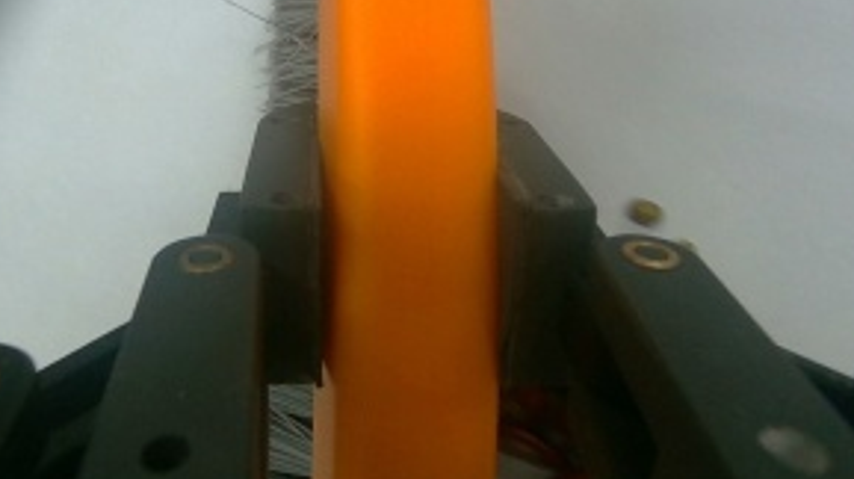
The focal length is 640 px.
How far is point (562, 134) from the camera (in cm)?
12.8
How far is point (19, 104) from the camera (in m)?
0.176
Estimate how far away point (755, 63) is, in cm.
12.0
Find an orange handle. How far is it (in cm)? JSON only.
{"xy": [406, 397], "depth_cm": 7.9}
